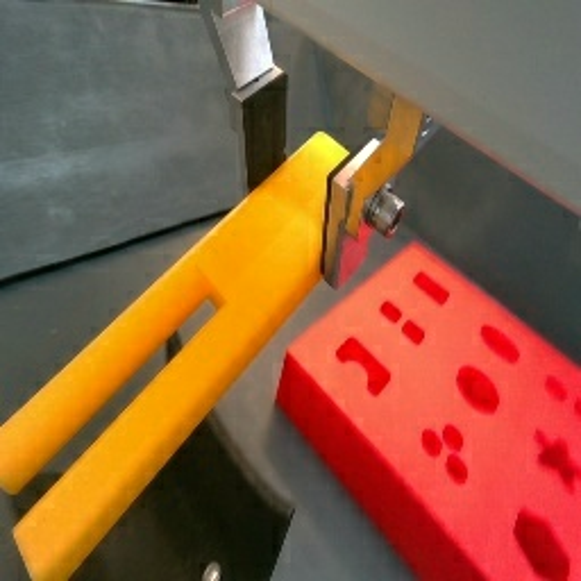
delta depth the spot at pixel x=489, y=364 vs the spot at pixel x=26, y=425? 21.4 centimetres.
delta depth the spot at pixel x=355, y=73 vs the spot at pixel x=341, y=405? 32.0 centimetres.
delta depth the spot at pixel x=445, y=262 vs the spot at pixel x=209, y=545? 28.9 centimetres.
